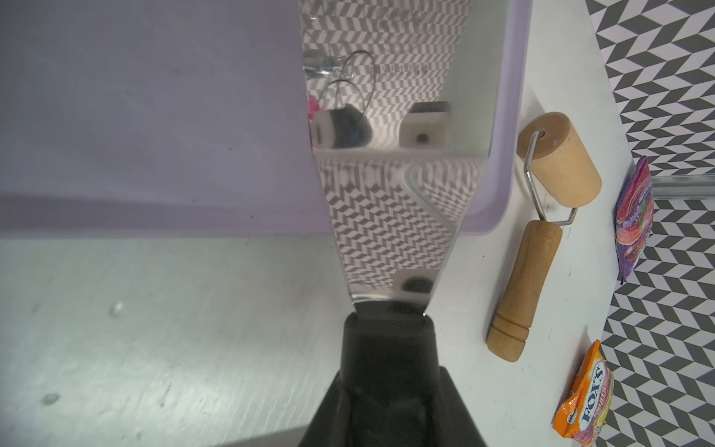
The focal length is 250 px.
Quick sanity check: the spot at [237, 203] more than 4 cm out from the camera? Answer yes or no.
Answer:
Yes.
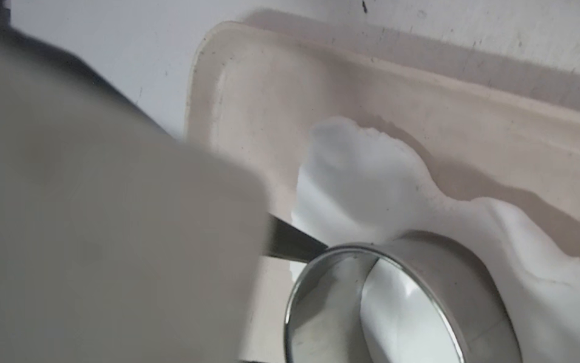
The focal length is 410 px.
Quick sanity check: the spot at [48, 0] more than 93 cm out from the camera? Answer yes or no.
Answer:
No.
